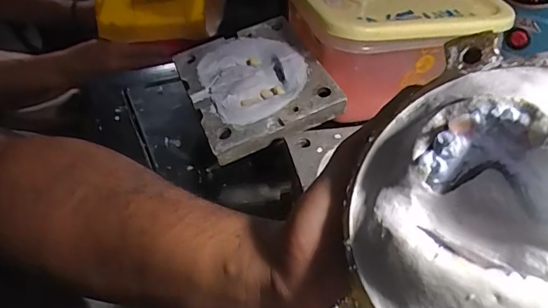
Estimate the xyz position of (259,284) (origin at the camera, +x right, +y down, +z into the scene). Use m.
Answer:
(-0.006, 0.055, 0.184)

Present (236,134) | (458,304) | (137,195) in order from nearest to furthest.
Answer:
1. (458,304)
2. (137,195)
3. (236,134)

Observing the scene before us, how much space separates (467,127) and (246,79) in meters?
0.251

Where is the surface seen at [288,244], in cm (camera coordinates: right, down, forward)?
(0.6, 3.7, 17.7)

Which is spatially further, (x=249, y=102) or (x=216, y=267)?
(x=249, y=102)

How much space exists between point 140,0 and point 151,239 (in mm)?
546

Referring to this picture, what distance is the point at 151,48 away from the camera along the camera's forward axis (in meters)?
0.704

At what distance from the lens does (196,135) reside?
1.280 feet

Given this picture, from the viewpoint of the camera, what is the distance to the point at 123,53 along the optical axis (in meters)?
0.697

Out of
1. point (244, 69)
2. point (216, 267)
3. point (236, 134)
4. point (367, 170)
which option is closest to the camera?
point (367, 170)

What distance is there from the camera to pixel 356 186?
0.533ft

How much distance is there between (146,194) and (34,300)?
1002 millimetres

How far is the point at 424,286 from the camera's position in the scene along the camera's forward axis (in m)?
0.134

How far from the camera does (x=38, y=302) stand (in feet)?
3.412

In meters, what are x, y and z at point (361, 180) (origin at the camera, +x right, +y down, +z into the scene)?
(0.033, 0.010, 0.163)

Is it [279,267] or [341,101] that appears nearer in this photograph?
[279,267]

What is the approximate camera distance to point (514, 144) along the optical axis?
0.136 metres

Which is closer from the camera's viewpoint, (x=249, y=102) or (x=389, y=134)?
(x=389, y=134)

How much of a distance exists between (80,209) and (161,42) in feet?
1.580

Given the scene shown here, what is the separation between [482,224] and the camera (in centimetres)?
14.3

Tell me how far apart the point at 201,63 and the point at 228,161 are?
0.355ft

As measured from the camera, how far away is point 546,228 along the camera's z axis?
12.9 centimetres

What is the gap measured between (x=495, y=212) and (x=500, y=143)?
23 millimetres
